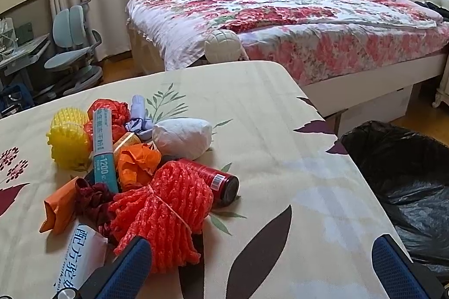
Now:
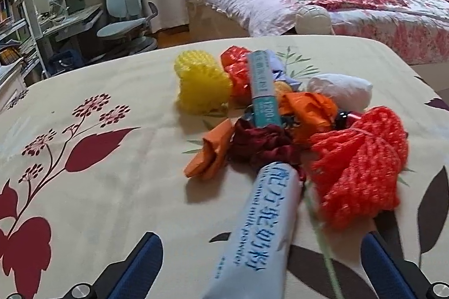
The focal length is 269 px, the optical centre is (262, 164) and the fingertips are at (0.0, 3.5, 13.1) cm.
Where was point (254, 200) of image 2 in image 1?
[66, 256]
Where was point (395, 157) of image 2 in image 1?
[173, 216]
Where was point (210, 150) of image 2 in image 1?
[50, 210]
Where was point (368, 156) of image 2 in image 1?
[142, 217]
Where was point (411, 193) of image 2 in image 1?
[232, 242]
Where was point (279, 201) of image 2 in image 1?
[77, 258]
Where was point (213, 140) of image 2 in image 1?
[51, 202]
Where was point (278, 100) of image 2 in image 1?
[116, 155]
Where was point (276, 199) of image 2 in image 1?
[75, 256]
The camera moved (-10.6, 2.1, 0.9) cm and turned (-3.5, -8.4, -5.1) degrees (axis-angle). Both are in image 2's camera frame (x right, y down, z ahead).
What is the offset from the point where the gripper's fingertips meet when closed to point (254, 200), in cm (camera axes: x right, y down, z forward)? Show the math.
Same point in image 1: (66, 256)
Lens distortion: too large to triangulate
Depth ≈ 14.3 cm
Right of the camera = (x - centre x) * depth / focal length = (254 - 262) * 14.3 / 269 = -0.4 cm
Down from the camera = (y - centre y) * depth / focal length = (200 - 164) * 14.3 / 269 = 1.9 cm
Offset = (right, down, depth) - fingertips = (-0.4, 1.9, 14.3) - (0.0, 3.5, 13.1) = (-0.4, -1.6, 1.2) cm
Is that point where the fingertips would close? no
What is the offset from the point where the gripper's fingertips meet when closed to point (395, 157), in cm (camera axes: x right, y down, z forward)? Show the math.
Same point in image 1: (173, 216)
Lens distortion: too large to triangulate
Depth ≈ 14.1 cm
Right of the camera ≈ 7.6 cm
Down from the camera ≈ -0.3 cm
Offset = (right, down, depth) - fingertips = (7.6, -0.3, 14.1) - (0.0, 3.5, 13.1) = (7.6, -3.8, 1.0) cm
Is that point where the fingertips would close? no
